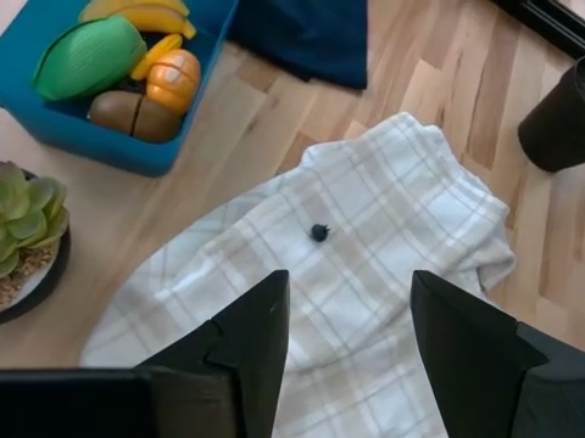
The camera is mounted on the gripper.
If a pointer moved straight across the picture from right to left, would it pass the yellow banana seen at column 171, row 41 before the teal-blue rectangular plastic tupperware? yes
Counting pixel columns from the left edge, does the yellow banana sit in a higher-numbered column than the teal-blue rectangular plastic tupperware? yes
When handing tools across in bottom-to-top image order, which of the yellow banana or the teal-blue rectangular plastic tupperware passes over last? the yellow banana
